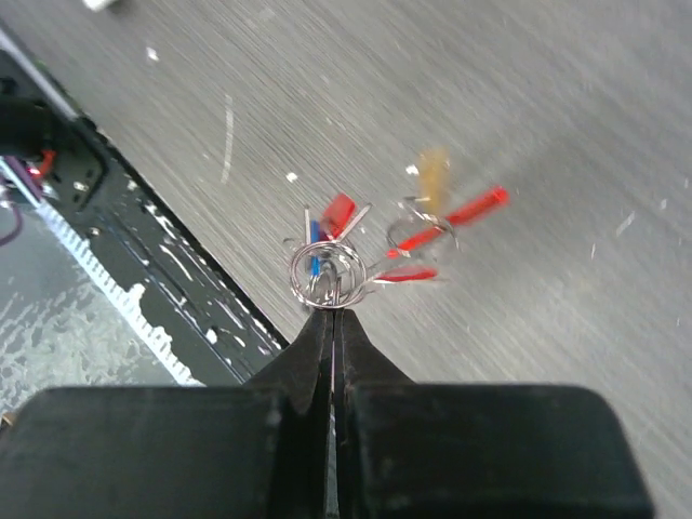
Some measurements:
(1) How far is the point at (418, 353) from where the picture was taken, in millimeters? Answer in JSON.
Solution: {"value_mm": 356}
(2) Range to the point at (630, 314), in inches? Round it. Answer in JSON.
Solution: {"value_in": 12}
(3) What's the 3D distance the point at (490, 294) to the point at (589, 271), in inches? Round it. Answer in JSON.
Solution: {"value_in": 3}
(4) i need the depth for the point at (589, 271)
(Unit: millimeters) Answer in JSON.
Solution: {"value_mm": 303}
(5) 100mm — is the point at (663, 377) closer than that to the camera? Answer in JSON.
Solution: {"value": false}
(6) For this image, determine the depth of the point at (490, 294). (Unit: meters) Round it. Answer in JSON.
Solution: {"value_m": 0.33}
